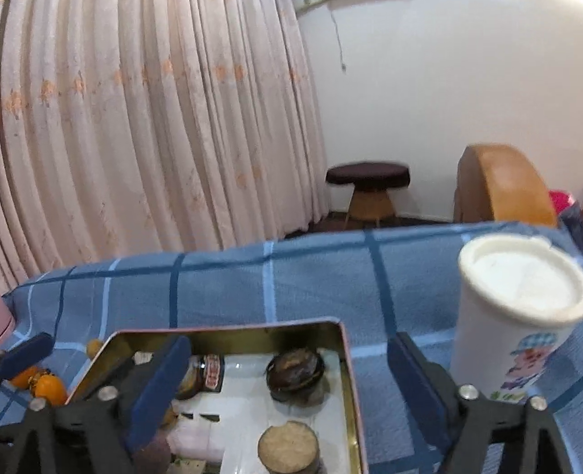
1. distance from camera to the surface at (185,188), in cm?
Along the camera's viewing axis, the surface at (185,188) is 130.0 cm out.
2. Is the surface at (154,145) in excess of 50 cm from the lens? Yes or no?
Yes
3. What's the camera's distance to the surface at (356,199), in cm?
From the viewpoint of this photo, the surface at (356,199) is 198.0 cm away.
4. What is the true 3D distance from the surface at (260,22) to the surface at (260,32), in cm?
The real-world distance between the surface at (260,22) and the surface at (260,32) is approximately 9.2 cm.
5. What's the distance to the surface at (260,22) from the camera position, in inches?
Along the camera's viewing axis, the surface at (260,22) is 62.3 in out.
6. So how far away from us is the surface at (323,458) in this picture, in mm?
The distance from the camera to the surface at (323,458) is 127 mm.
